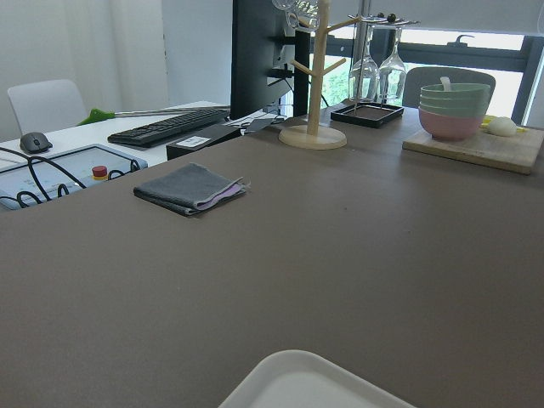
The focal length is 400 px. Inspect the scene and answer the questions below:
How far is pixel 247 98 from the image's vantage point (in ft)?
2.995

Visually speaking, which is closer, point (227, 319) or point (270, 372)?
point (270, 372)

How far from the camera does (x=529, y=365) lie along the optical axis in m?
0.315

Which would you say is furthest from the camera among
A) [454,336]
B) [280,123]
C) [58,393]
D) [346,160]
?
[280,123]

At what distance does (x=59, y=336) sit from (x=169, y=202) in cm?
24.9

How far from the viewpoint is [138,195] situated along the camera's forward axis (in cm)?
57.6

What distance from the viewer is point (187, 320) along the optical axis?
0.351m

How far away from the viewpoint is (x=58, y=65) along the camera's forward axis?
2.308 meters

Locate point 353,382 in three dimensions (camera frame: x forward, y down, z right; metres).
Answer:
(0.287, 0.128, 0.059)

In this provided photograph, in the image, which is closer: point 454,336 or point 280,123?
point 454,336

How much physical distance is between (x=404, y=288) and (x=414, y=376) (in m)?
0.111

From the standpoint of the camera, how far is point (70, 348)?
0.318 meters

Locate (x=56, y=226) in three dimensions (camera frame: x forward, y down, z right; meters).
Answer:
(0.493, 0.025, -0.270)

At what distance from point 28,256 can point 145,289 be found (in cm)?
15.2

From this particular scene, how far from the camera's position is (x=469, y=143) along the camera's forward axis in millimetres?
824

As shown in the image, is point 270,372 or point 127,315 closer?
point 270,372

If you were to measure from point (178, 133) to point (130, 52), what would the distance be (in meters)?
1.361

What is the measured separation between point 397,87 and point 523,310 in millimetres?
842

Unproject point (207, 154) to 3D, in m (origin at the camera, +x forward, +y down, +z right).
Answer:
(0.758, -0.100, -0.124)

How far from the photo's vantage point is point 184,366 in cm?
30.5

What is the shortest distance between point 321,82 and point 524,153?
424 millimetres

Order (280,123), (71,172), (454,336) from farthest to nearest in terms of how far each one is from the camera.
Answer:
(280,123) > (71,172) > (454,336)

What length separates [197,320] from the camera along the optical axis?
0.352 meters
